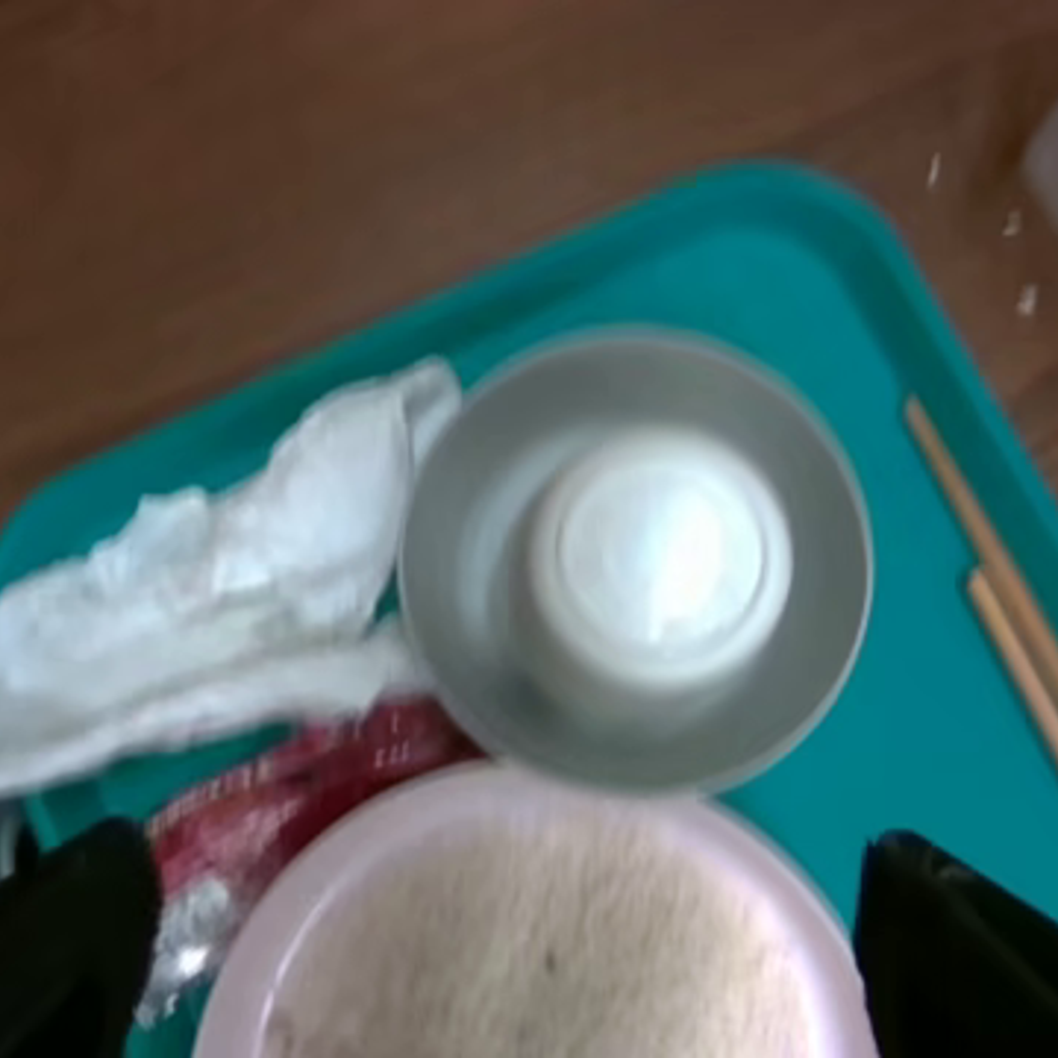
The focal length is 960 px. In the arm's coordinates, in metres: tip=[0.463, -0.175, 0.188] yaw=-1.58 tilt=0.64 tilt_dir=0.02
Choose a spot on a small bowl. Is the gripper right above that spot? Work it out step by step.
Small bowl: at (571, 706)
Spot straight below the gripper: (518, 771)
Offset right in the picture ≈ 0.014 m
Offset up in the picture ≈ 0.016 m
Picture right, in the arm's axes = (cos(yaw), sin(yaw)) = (cos(-1.58), sin(-1.58)) = (-0.009, -1.000)
Picture up, in the arm's axes = (-sin(yaw), cos(yaw)) = (1.000, -0.009)
Move = offset right * picture right + offset up * picture up = 0.014 * (-0.009, -1.000) + 0.016 * (1.000, -0.009) = (0.016, -0.014) m
Target = tip + move = (0.463, -0.175) + (0.016, -0.014) = (0.479, -0.189) m
Length of the move = sqrt(0.016^2 + (-0.014)^2) = 0.021 m
Lined up (within 0.02 m)? 0.021 >= 0.02, so no
